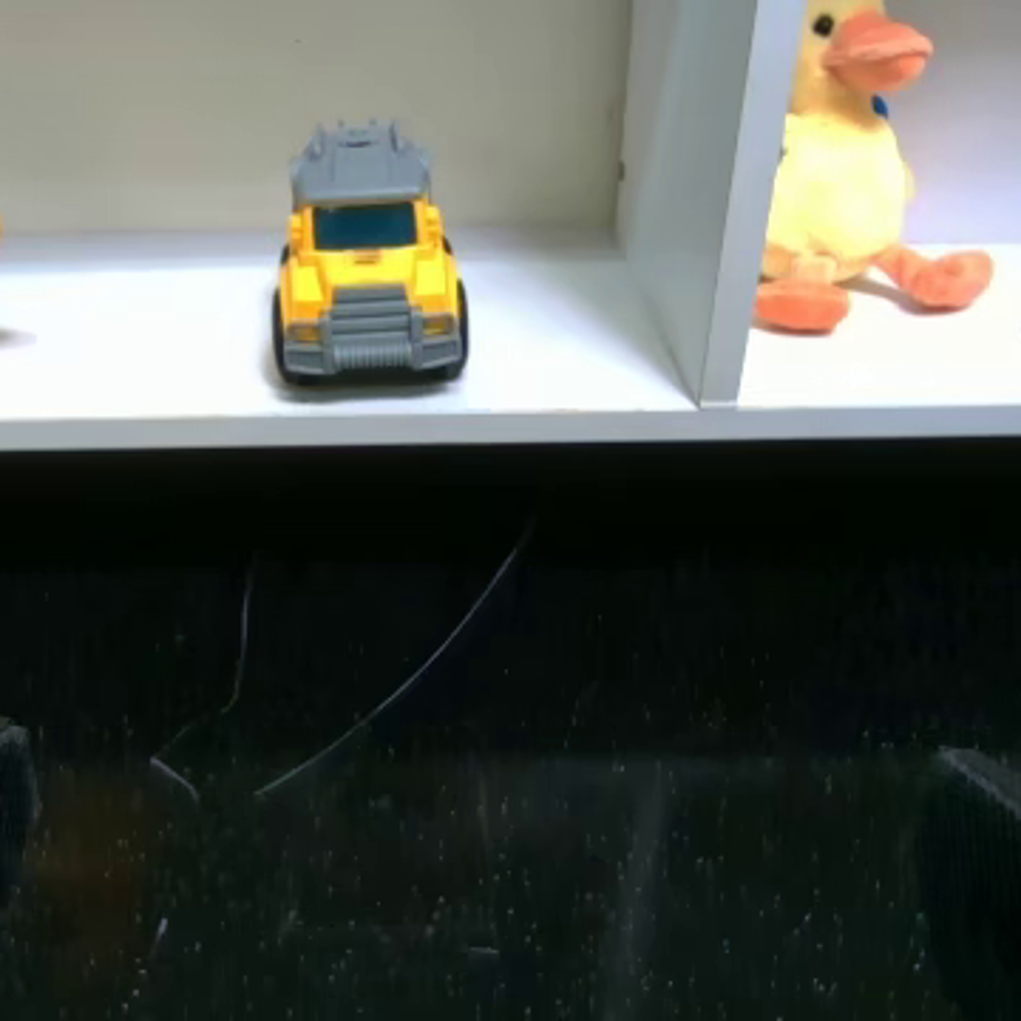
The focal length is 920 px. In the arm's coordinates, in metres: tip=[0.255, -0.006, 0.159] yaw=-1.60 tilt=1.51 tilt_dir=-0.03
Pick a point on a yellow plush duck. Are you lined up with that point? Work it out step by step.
Yellow plush duck: at (863, 55)
Where the gripper would land if it went straight down: below the picture
Offset right in the picture ≈ 0.134 m
Offset up in the picture ≈ 0.299 m
Picture right, in the arm's axes = (cos(yaw), sin(yaw)) = (cos(-1.60), sin(-1.60)) = (-0.029, -1.000)
Picture up, in the arm's axes = (-sin(yaw), cos(yaw)) = (1.000, -0.029)
Move = offset right * picture right + offset up * picture up = 0.134 * (-0.029, -1.000) + 0.299 * (1.000, -0.029) = (0.295, -0.143) m
New position = tip + move = (0.255, -0.006) + (0.295, -0.143) = (0.550, -0.149) m
Length of the move = sqrt(0.295^2 + (-0.143)^2) = 0.328 m
Lined up (within 0.02 m)? 0.328 >= 0.02, so no
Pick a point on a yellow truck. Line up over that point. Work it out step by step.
Yellow truck: at (372, 313)
Where the gripper would land if it went straight down: below the picture
Offset right in the picture ≈ -0.030 m
Offset up in the picture ≈ 0.208 m
Picture right, in the arm's axes = (cos(yaw), sin(yaw)) = (cos(-1.60), sin(-1.60)) = (-0.029, -1.000)
Picture up, in the arm's axes = (-sin(yaw), cos(yaw)) = (1.000, -0.029)
Move = offset right * picture right + offset up * picture up = -0.030 * (-0.029, -1.000) + 0.208 * (1.000, -0.029) = (0.209, 0.024) m
New position = tip + move = (0.255, -0.006) + (0.209, 0.024) = (0.464, 0.018) m
Length of the move = sqrt(0.209^2 + 0.024^2) = 0.210 m
Lined up before moving (within 0.02 m)? 0.210 >= 0.02, so no
